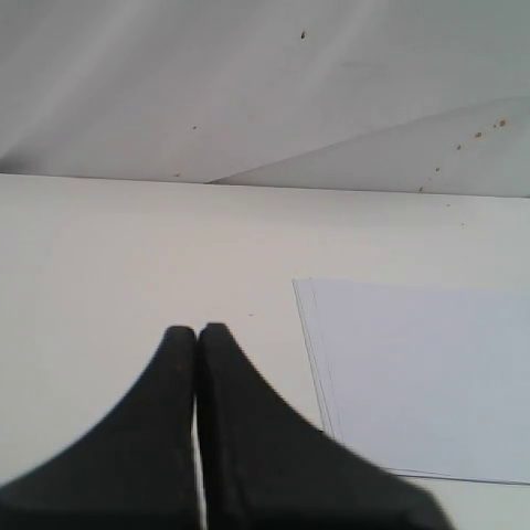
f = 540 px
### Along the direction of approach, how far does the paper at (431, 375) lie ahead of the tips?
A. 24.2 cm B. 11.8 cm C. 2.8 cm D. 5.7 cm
A. 24.2 cm

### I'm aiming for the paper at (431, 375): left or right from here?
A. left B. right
B. right

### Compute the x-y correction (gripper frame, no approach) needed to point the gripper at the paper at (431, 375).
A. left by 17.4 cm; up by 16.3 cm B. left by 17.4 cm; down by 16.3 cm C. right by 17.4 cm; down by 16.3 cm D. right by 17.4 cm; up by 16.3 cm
C. right by 17.4 cm; down by 16.3 cm

